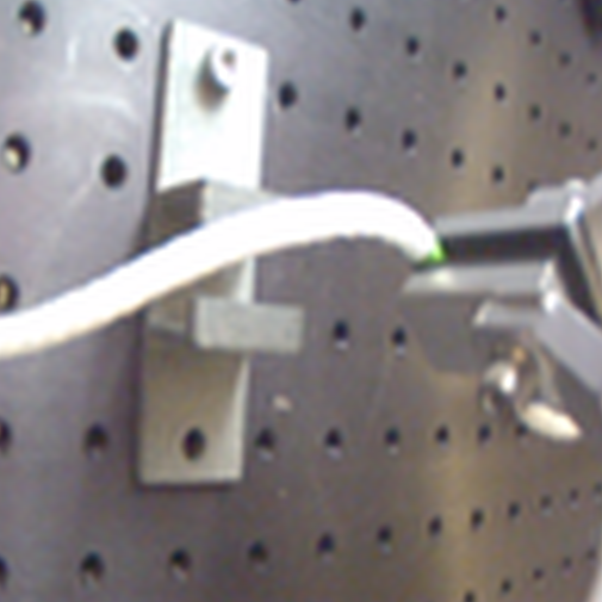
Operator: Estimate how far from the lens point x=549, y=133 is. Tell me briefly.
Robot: 26.2 centimeters or so.
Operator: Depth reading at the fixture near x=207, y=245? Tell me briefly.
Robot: Roughly 10.6 centimeters.
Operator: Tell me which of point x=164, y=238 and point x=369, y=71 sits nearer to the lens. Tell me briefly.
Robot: Looks like point x=164, y=238.
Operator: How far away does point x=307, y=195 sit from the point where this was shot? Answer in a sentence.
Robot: I'd estimate 18.7 centimeters.
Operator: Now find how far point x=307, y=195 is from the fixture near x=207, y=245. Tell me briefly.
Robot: About 8.4 centimeters apart.
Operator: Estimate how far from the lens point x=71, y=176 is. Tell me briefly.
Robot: Somewhere near 14.5 centimeters.
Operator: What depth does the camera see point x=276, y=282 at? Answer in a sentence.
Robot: That's 18.1 centimeters.
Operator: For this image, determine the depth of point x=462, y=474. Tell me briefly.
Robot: 23.1 centimeters, roughly.
